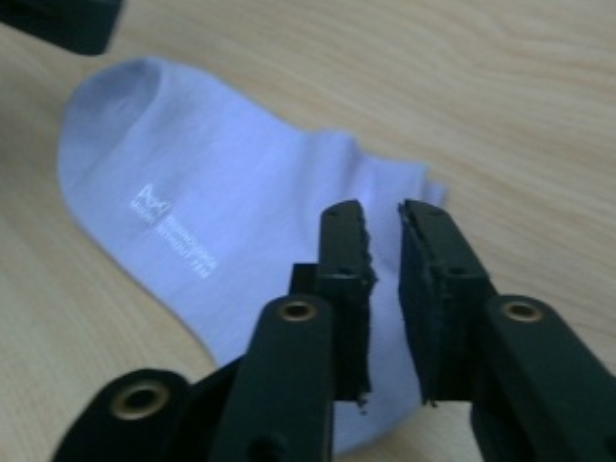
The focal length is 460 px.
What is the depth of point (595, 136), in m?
0.171
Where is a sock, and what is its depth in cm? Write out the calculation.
Position in the image: (201, 184)
Edges: (190, 325), (332, 131)
Apparent span = √((332 - 190)² + (325 - 131)²) = 240 px
Real span ≈ 8.7 cm
Distance = focal length · real span / apparent span = 460 · 8.7 / 240 = 16.7 cm
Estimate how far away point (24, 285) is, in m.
0.167
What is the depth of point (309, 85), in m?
0.204
